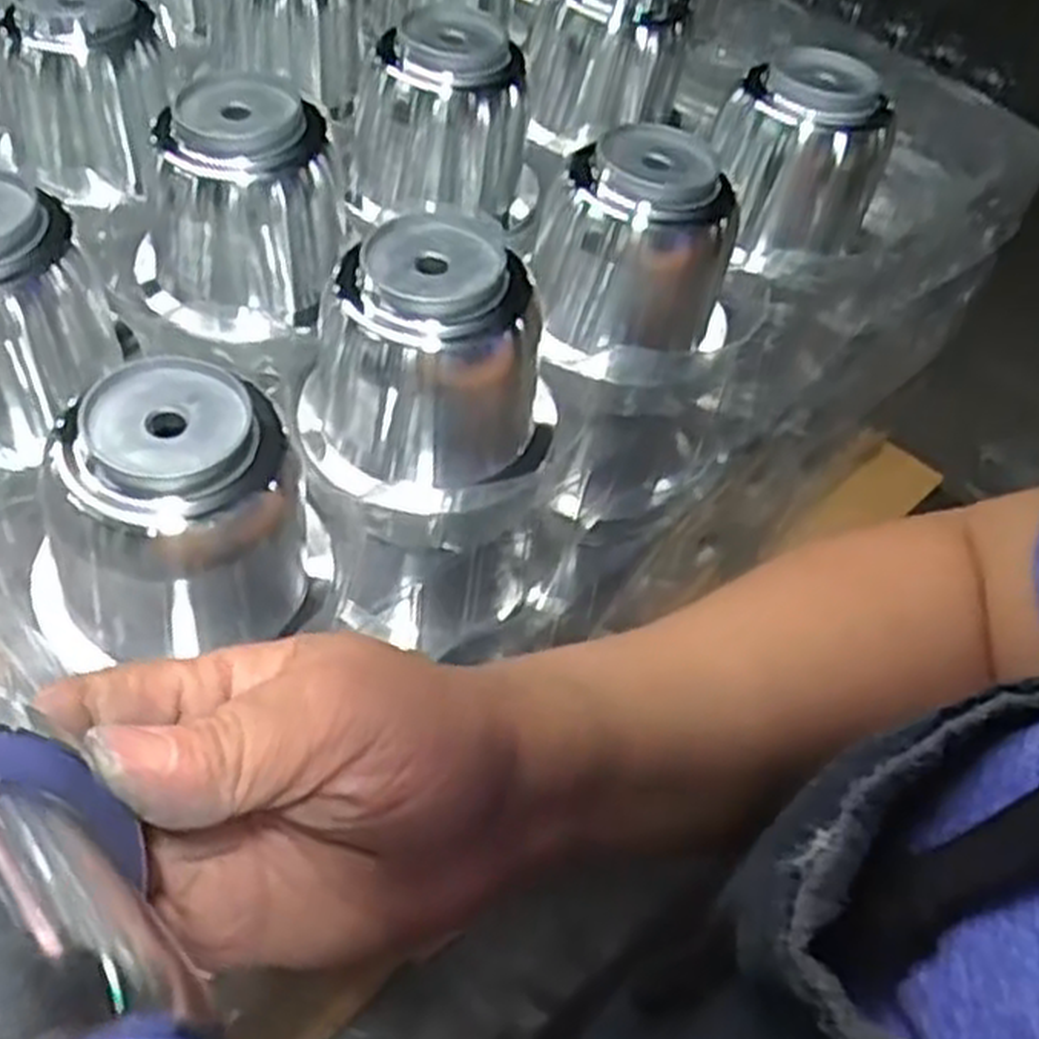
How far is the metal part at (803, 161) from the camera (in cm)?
46.4
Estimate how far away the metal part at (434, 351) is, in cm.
36.0
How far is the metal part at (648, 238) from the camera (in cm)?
41.3
